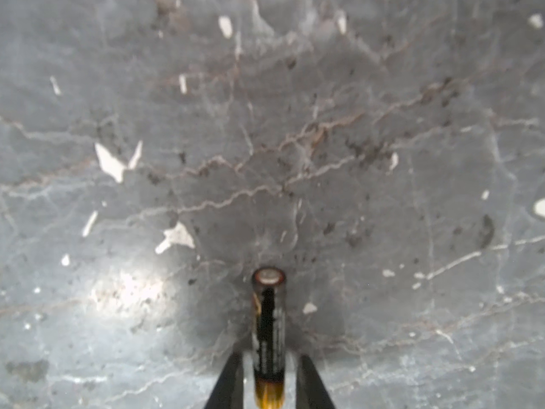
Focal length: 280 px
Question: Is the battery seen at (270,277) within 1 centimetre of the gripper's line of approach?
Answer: no

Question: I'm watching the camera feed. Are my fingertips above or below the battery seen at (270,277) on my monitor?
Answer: below

